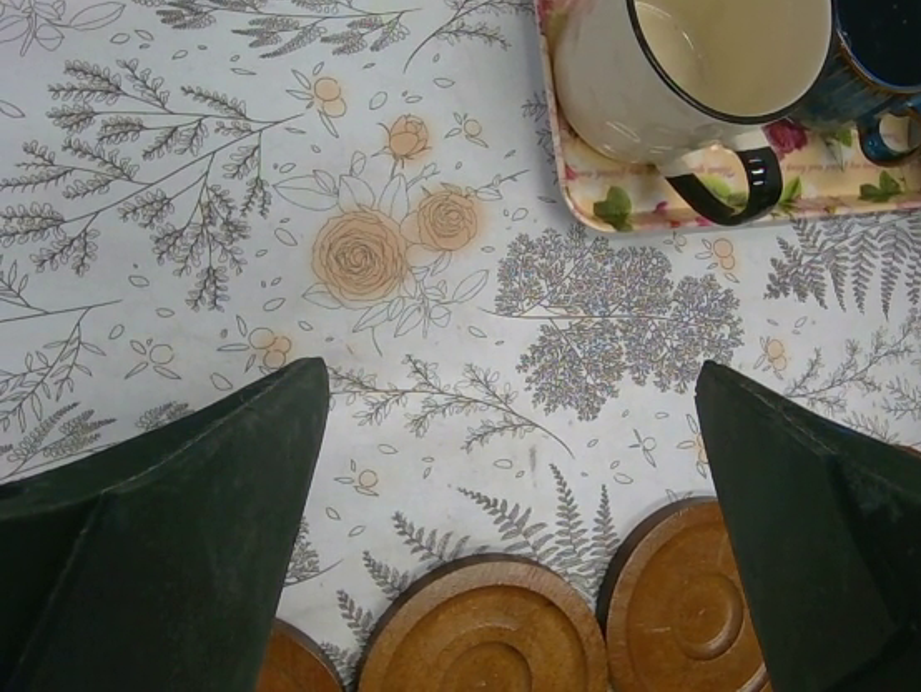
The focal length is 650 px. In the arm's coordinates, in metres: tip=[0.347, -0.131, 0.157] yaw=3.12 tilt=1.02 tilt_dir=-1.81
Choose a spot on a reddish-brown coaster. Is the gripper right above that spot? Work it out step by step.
Reddish-brown coaster: at (486, 624)
Going straight down, the gripper lands at: (408, 372)
Offset right in the picture ≈ 0.034 m
Offset up in the picture ≈ -0.106 m
Picture right, in the arm's axes = (cos(yaw), sin(yaw)) = (cos(3.12), sin(3.12)) = (-1.000, 0.022)
Picture up, in the arm's axes = (-sin(yaw), cos(yaw)) = (-0.022, -1.000)
Move = offset right × picture right + offset up × picture up = 0.034 × (-1.000, 0.022) + (-0.106) × (-0.022, -1.000) = (-0.032, 0.107) m
New position = tip + move = (0.347, -0.131) + (-0.032, 0.107) = (0.315, -0.024) m
Length of the move = √((-0.032)² + 0.107²) = 0.112 m
Lined up (within 0.02 m)? 0.112 ≥ 0.02, so no
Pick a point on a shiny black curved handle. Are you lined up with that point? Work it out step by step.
Shiny black curved handle: at (758, 160)
Going straight down, the gripper lands at: (408, 372)
Offset right in the picture ≈ 0.114 m
Offset up in the picture ≈ 0.079 m
Picture right, in the arm's axes = (cos(yaw), sin(yaw)) = (cos(3.12), sin(3.12)) = (-1.000, 0.022)
Picture up, in the arm's axes = (-sin(yaw), cos(yaw)) = (-0.022, -1.000)
Move = offset right × picture right + offset up × picture up = 0.114 × (-1.000, 0.022) + 0.079 × (-0.022, -1.000) = (-0.116, -0.076) m
New position = tip + move = (0.347, -0.131) + (-0.116, -0.076) = (0.231, -0.207) m
Length of the move = √((-0.116)² + (-0.076)²) = 0.139 m
Lined up (within 0.02 m)? 0.139 ≥ 0.02, so no
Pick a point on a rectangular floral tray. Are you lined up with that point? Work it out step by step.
Rectangular floral tray: at (828, 180)
Going straight down, the gripper lands at: (408, 372)
Offset right in the picture ≈ 0.221 m
Offset up in the picture ≈ 0.104 m
Picture right, in the arm's axes = (cos(yaw), sin(yaw)) = (cos(3.12), sin(3.12)) = (-1.000, 0.022)
Picture up, in the arm's axes = (-sin(yaw), cos(yaw)) = (-0.022, -1.000)
Move = offset right × picture right + offset up × picture up = 0.221 × (-1.000, 0.022) + 0.104 × (-0.022, -1.000) = (-0.223, -0.099) m
New position = tip + move = (0.347, -0.131) + (-0.223, -0.099) = (0.124, -0.230) m
Length of the move = √((-0.223)² + (-0.099)²) = 0.244 m
Lined up (within 0.02 m)? 0.244 ≥ 0.02, so no
